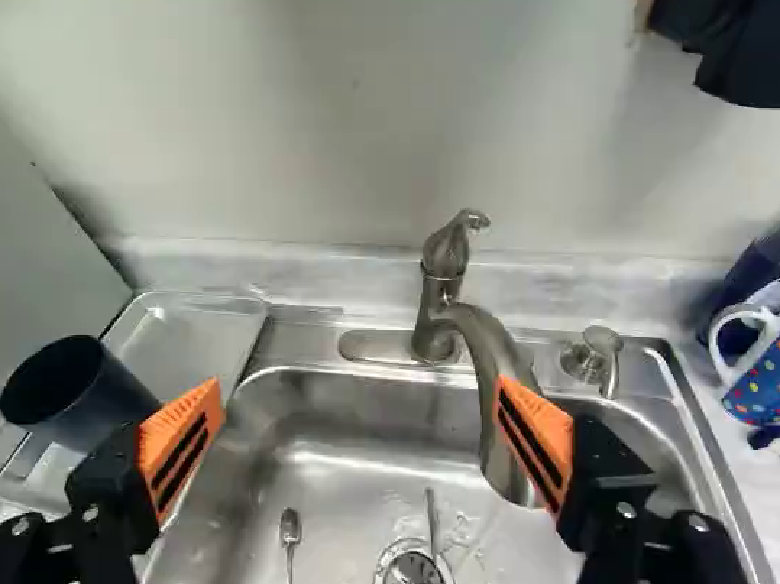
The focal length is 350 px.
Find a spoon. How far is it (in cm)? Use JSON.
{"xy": [291, 532], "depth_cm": 52.3}
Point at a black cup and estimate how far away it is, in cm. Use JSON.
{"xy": [96, 395], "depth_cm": 29.1}
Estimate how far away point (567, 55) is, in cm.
30.1
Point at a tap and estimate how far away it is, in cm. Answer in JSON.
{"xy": [446, 318], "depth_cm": 32.2}
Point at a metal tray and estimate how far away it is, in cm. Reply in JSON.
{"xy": [178, 340], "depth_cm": 53.5}
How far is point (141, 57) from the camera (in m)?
0.358
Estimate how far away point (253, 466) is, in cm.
54.9
